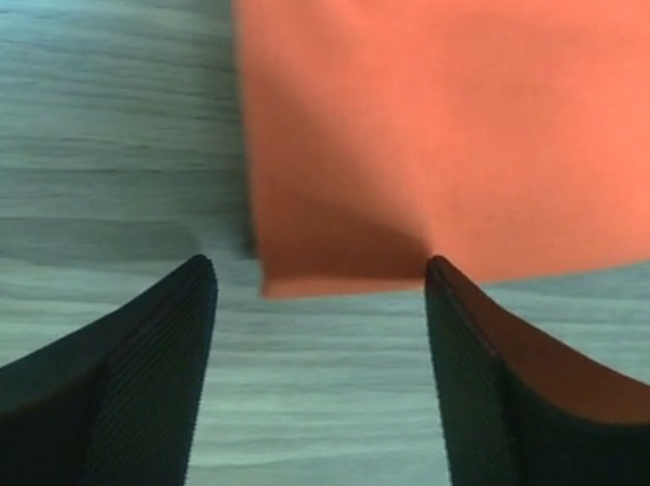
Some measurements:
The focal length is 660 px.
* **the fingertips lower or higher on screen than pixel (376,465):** Higher.
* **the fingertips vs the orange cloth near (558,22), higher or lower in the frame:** Lower.
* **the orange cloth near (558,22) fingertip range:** 7cm.
